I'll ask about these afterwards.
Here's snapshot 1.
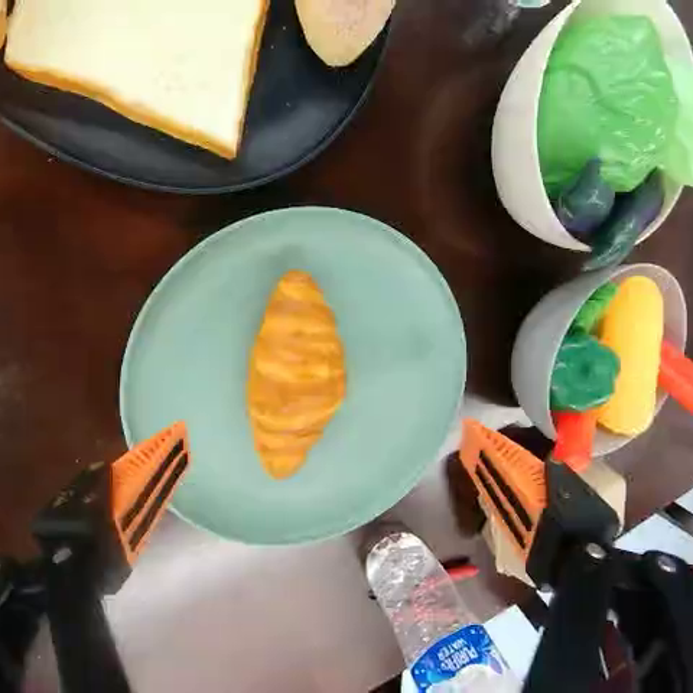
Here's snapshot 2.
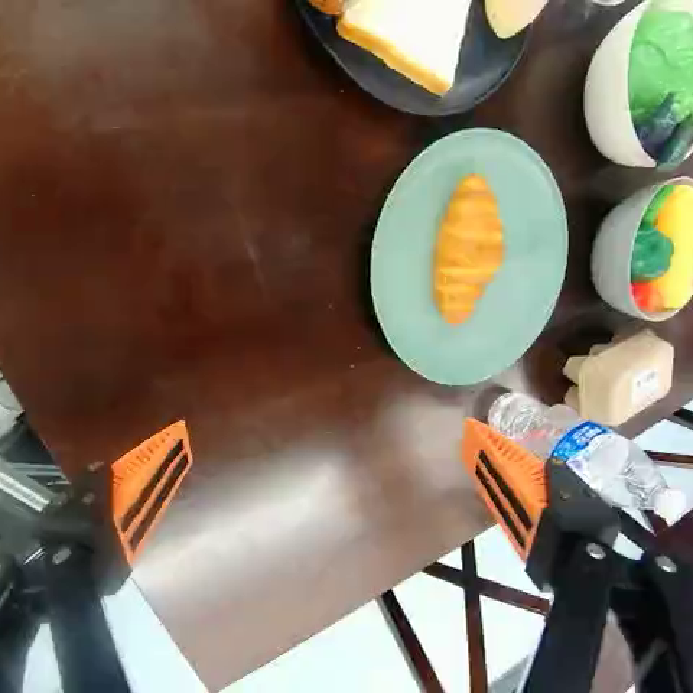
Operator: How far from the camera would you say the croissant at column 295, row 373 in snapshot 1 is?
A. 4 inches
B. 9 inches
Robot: B
